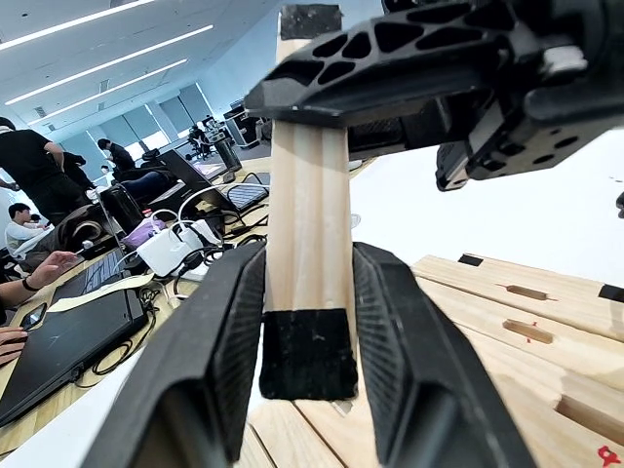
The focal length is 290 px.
<question>Work out which of the point at x=529, y=96 and the point at x=577, y=254 is closer to the camera.</question>
<answer>point at x=529, y=96</answer>
<question>Work out which of the point at x=524, y=409 and the point at x=394, y=287 is closer to the camera.</question>
<answer>point at x=394, y=287</answer>
<question>Work out which of the point at x=576, y=411 and the point at x=40, y=320 is closer to the camera.</question>
<answer>point at x=576, y=411</answer>
<question>Is the gap between the camera and the point at x=155, y=318 smaller than 130 centimetres?</question>
<answer>yes</answer>
